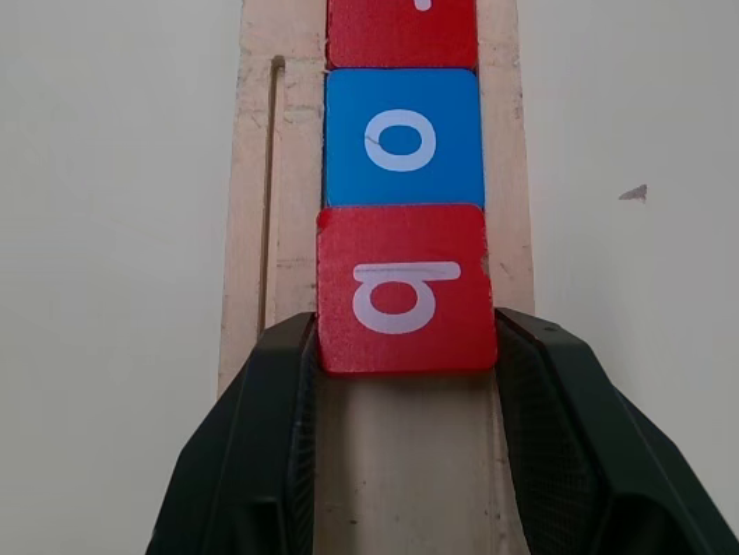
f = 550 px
Query: Checking: how far is the wooden tray near (x=266, y=154) from the spot at (x=312, y=498)?
Result: ~0.073 metres
Query: Checking: how far is the spot at (x=500, y=140) from the spot at (x=363, y=491)?
Result: ~0.079 metres
Query: Checking: how far is the spot at (x=266, y=183) from the spot at (x=584, y=348)?
Result: ~0.072 metres
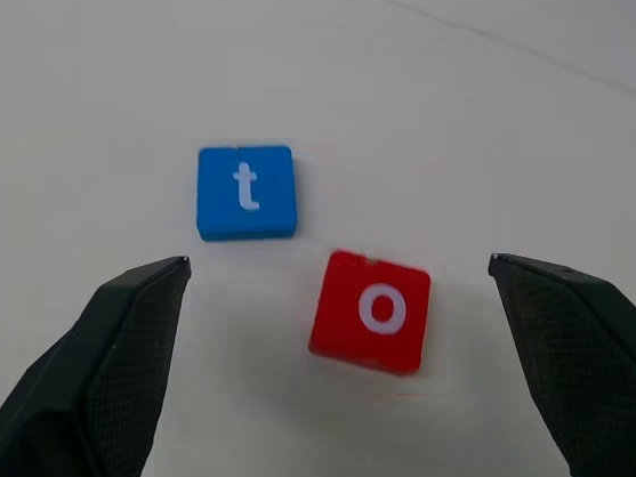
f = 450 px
Query: Checking: how far is the letter blocks near (x=371, y=310) from the spot at (x=347, y=324)?
Result: ~0.008 metres
Query: Checking: how far is the spot at (x=121, y=341) from the spot at (x=87, y=476)?
Result: ~0.018 metres
Query: Checking: how far is the spot at (x=562, y=290) from the spot at (x=595, y=286)?
Result: ~0.005 metres
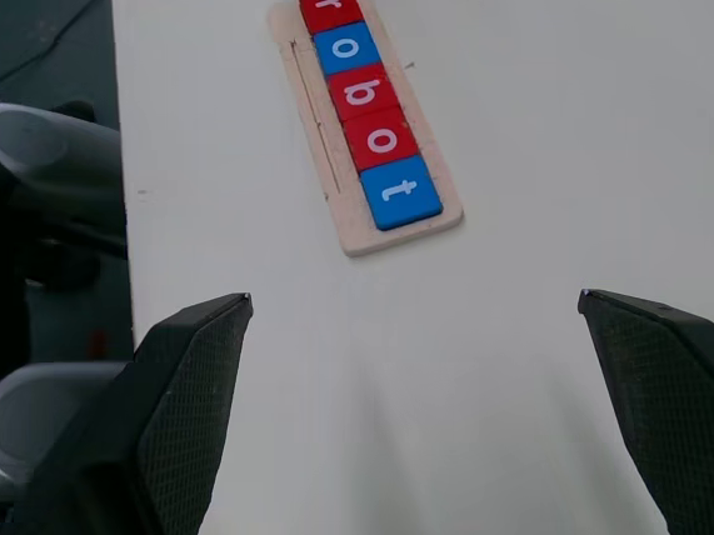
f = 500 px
Query: Checking: how far is the spot at (x=635, y=450) from the tray near (x=311, y=103)?
Result: ~0.261 metres
Query: Checking: how far is the spot at (x=468, y=206) from the spot at (x=126, y=13)?
Result: ~0.278 metres
Query: Checking: how far is the spot at (x=359, y=385) from the spot at (x=414, y=260)?
Result: ~0.069 metres
